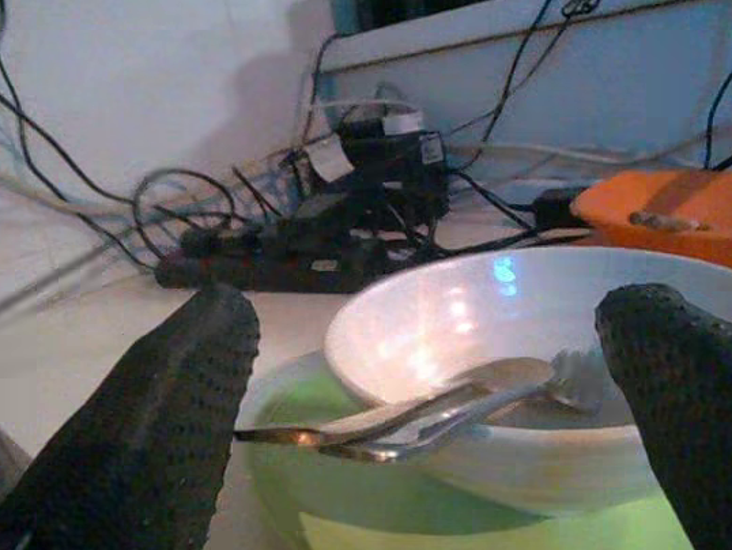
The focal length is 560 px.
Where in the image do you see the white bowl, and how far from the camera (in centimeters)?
[562,353], 24.7 centimeters

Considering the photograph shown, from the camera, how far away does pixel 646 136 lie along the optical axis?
517mm

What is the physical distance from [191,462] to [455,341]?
205 mm

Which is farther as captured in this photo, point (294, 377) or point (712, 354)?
point (294, 377)

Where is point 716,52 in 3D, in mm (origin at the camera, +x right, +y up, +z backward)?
(303, 192, -455)

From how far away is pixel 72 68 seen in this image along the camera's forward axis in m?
0.560

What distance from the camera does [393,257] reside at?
513 mm

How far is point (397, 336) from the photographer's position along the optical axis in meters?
0.252

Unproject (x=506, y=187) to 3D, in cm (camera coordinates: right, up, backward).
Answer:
(16.4, 10.2, -63.1)

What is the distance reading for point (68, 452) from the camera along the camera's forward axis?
0.202ft

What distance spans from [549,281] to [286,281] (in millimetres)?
276

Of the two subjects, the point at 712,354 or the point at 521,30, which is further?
the point at 521,30

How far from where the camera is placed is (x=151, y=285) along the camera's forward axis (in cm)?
58.2

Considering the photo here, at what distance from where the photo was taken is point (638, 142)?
1.719 ft

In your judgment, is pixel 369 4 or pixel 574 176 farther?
pixel 369 4

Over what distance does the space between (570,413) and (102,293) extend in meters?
0.518

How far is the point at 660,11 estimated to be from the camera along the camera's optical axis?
1.557 ft

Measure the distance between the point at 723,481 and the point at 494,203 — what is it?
559 mm
